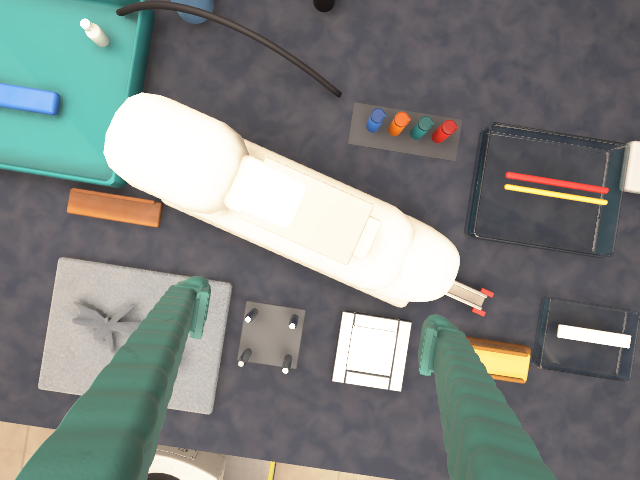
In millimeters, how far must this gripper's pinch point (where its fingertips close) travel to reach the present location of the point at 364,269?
205

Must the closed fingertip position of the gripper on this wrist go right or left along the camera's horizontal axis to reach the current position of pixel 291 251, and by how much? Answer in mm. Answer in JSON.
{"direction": "left", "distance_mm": 40}

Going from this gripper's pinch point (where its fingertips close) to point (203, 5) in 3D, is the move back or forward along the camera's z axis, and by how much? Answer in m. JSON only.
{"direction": "forward", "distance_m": 0.303}

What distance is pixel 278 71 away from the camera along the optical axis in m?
0.636

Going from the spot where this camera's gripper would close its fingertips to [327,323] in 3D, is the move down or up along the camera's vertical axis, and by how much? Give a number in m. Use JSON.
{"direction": "down", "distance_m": 0.092}

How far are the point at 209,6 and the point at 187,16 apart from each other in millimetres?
46

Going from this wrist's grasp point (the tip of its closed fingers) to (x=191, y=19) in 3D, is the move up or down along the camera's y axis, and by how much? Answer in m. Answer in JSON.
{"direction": "up", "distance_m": 0.500}

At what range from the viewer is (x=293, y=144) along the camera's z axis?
2.088 feet

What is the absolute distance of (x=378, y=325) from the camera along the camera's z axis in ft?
2.050

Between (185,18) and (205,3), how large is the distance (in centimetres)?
5.2

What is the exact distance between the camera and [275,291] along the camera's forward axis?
0.635 meters

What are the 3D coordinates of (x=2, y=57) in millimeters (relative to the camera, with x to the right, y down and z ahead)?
(-619, -356, 623)

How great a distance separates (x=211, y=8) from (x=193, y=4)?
0.160 feet

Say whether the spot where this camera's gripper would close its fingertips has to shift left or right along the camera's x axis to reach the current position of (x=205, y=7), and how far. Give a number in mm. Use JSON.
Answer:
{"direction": "left", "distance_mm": 212}

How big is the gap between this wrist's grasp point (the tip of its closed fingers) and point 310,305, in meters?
0.347

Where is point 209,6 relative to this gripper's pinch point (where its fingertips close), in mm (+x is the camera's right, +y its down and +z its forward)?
(-207, -522, 319)

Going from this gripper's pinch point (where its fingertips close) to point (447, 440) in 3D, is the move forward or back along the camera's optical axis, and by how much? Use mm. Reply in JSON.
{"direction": "back", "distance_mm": 150}

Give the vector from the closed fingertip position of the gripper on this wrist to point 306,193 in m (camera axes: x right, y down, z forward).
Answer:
(-0.013, -0.136, 0.132)

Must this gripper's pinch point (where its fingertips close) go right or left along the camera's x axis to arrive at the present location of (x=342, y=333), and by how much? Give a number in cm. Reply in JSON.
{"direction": "right", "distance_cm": 4.9}

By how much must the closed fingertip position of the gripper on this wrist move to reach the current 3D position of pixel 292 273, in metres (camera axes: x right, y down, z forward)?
(-0.050, -0.007, 0.342)
